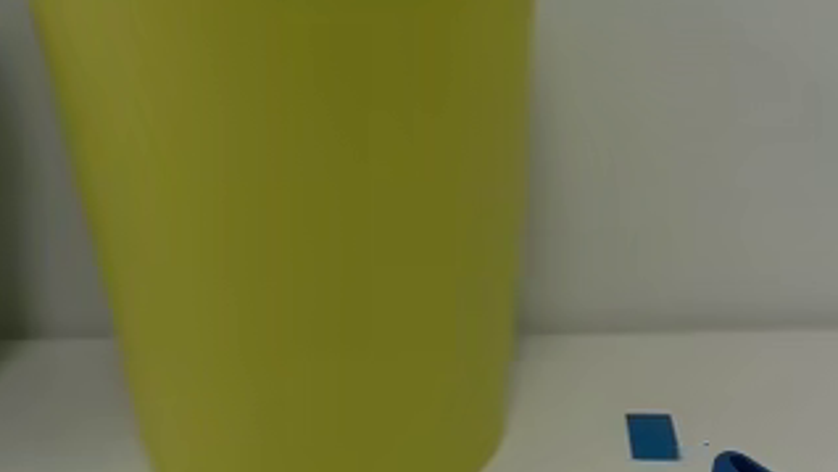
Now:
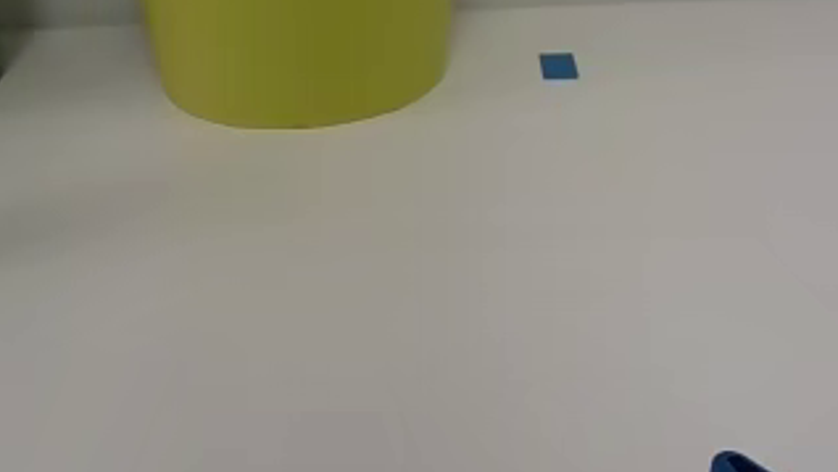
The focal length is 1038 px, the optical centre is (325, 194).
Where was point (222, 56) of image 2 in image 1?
[209, 431]
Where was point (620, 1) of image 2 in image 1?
[723, 326]
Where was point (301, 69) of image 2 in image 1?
[310, 453]
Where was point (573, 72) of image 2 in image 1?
[669, 445]
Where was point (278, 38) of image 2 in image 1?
[279, 414]
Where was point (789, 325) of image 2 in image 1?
out of view
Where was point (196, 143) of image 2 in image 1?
out of view
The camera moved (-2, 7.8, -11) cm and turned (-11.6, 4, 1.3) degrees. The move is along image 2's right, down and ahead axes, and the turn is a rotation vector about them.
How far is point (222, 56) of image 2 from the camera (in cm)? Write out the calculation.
In image 1: (209, 431)
Lens distortion: small
Corrected for the turn = (209, 431) rotated by (11.6, -4, -1.3) degrees = (142, 221)
Shift in y = 221 - 56 = 165 px
Pixels from centre = 221 - 194 = 27 px
Depth = (focal length * move down - pixels from centre * move ahead) / shift = (1038 * 7.8 - 27 * (-11)) / 165 = (8096.4 - (-297)) / 165 = 8393.4 / 165 = 50.9 cm
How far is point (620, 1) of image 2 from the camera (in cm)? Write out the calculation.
In image 1: (723, 326)
Lens distortion: small
Corrected for the turn = (723, 326) rotated by (11.6, -4, -1.3) degrees = (641, 106)
Shift in y = 106 - 1 = 105 px
Pixels from centre = 106 - 194 = -88 px
Depth = (focal length * move down - pixels from centre * move ahead) / shift = (1038 * 7.8 - (-88) * (-11)) / 105 = (8096.4 - 968) / 105 = 7128.4 / 105 = 67.9 cm
